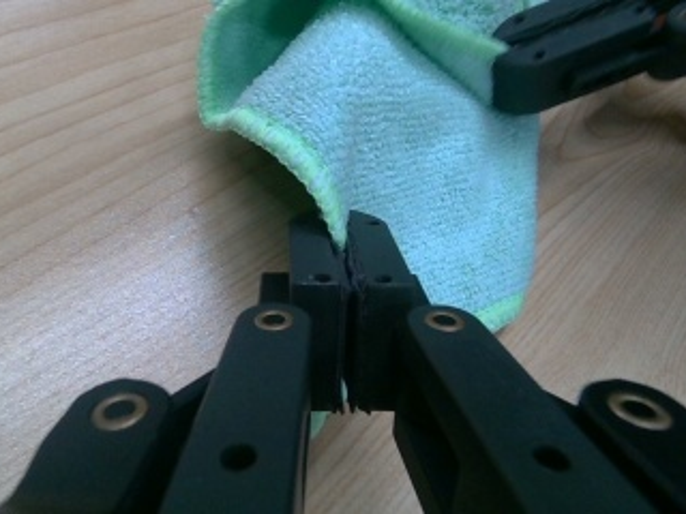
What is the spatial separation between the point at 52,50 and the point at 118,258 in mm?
71

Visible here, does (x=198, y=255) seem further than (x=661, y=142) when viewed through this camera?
No

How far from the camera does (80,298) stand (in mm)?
101

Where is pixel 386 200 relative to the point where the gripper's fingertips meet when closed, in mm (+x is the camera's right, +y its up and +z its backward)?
(15, 9, -3)

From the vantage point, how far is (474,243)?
12.5cm

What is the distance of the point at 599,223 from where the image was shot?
0.17 metres

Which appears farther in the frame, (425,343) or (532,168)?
(532,168)

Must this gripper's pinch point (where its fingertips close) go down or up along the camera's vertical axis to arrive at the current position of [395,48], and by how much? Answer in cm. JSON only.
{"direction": "up", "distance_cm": 4.5}

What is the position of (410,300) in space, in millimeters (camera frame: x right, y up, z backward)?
(11, -7, -80)

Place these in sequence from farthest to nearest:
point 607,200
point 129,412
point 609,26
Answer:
point 607,200 → point 609,26 → point 129,412

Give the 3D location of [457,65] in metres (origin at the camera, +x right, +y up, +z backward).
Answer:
(0.030, 0.052, -0.128)

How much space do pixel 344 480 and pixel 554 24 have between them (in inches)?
5.21

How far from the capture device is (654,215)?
188mm

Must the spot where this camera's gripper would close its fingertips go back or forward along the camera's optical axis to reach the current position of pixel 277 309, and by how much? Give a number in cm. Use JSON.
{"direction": "back", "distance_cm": 3.2}

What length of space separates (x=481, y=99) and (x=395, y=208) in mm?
51

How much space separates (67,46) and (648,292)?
0.664 ft

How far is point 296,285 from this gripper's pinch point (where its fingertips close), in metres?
0.03

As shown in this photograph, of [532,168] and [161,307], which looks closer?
[161,307]

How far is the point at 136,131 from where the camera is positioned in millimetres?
125

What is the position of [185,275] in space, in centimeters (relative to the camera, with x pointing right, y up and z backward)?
(-3.9, -0.5, -11.2)

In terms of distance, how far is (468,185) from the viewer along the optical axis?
129 mm

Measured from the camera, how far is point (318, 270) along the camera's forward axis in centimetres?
8.4

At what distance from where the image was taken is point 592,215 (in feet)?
0.58

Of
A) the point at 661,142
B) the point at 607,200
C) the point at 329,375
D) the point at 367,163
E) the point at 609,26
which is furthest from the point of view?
the point at 661,142

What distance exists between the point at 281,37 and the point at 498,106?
2.62 inches

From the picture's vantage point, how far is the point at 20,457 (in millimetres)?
84
